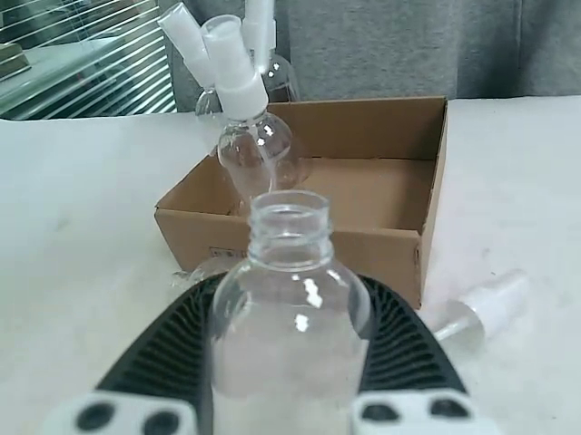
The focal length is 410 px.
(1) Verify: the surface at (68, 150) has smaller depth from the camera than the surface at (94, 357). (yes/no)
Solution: no
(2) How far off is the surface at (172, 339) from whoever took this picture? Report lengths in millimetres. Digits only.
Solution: 96
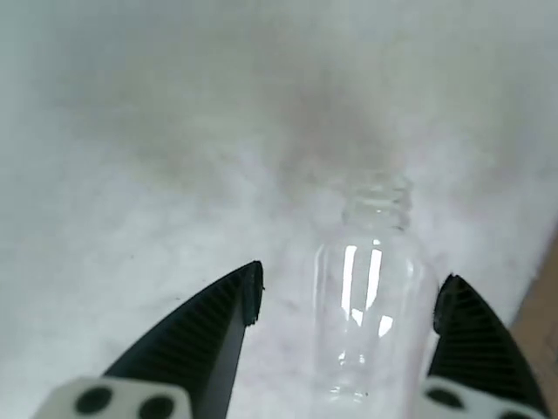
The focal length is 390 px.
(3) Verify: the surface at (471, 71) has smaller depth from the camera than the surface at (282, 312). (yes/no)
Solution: yes
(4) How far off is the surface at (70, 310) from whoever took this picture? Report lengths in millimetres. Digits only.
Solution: 161
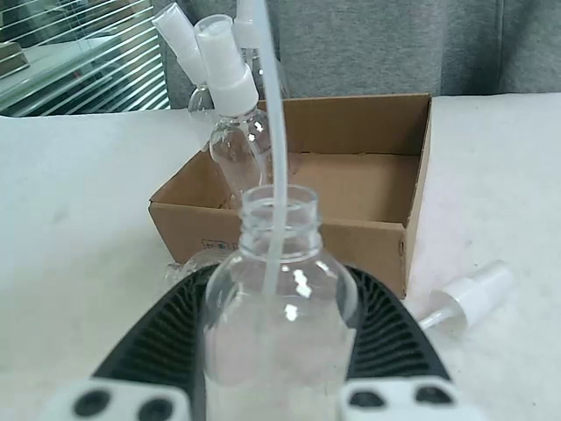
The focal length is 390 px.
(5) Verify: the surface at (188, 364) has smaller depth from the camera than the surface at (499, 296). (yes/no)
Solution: yes
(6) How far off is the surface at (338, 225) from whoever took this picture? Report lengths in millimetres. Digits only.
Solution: 196
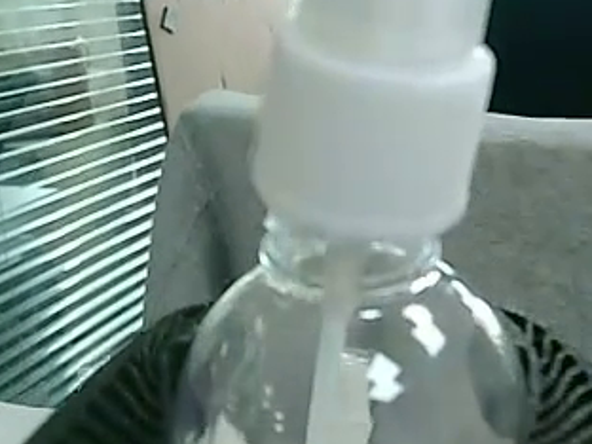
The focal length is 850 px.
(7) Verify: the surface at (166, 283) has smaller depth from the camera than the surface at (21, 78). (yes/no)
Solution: yes
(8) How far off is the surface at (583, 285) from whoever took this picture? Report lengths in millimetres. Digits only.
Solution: 407
